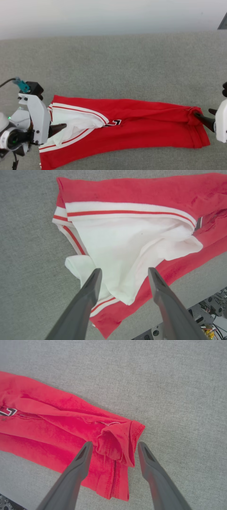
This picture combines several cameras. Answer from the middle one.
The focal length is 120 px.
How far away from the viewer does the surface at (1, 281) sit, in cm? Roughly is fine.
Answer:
Looks like 16 cm.
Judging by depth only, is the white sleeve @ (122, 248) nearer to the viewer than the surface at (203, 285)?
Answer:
yes
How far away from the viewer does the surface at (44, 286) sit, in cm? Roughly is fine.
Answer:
About 17 cm.
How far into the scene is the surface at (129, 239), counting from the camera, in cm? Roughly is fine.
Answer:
That's 17 cm.
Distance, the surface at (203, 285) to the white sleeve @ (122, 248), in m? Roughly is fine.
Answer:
Looks like 0.20 m.
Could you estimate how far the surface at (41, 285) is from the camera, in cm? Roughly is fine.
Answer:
Approximately 17 cm.
